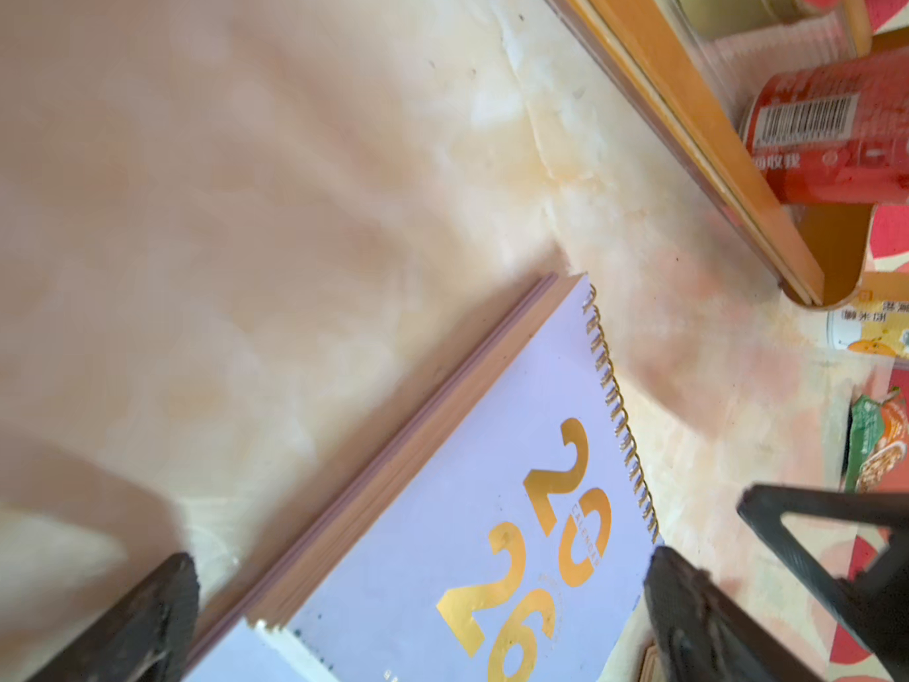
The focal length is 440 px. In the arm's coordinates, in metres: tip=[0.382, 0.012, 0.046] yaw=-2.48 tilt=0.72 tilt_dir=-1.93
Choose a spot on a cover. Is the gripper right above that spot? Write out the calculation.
Cover: at (406, 584)
Going straight down, the gripper lands at: (367, 526)
Offset right in the image ≈ 0.012 m
Offset up in the image ≈ -0.020 m
Image right, in the arm's axes = (cos(yaw), sin(yaw)) = (cos(-2.48), sin(-2.48)) = (-0.789, -0.614)
Image up, in the arm's axes = (-sin(yaw), cos(yaw)) = (0.614, -0.789)
Move = offset right · image right + offset up · image up = 0.012 · (-0.789, -0.614) + (-0.020) · (0.614, -0.789) = (-0.022, 0.008) m
Target = tip + move = (0.382, 0.012) + (-0.022, 0.008) = (0.360, 0.020) m
Distance to move = √((-0.022)² + 0.008²) = 0.023 m
Lined up (within 0.02 m)? 0.023 ≥ 0.02, so no
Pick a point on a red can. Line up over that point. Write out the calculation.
Red can: at (902, 124)
Going straight down, the gripper lands at: (367, 526)
Offset right in the image ≈ 0.230 m
Offset up in the image ≈ 0.114 m
Image right, in the arm's axes = (cos(yaw), sin(yaw)) = (cos(-2.48), sin(-2.48)) = (-0.789, -0.614)
Image up, in the arm's axes = (-sin(yaw), cos(yaw)) = (0.614, -0.789)
Move = offset right · image right + offset up · image up = 0.230 · (-0.789, -0.614) + 0.114 · (0.614, -0.789) = (-0.111, -0.231) m
Target = tip + move = (0.382, 0.012) + (-0.111, -0.231) = (0.271, -0.219) m
Distance to move = √((-0.111)² + (-0.231)²) = 0.256 m
Lined up to begin with (within 0.02 m)? 0.256 ≥ 0.02, so no
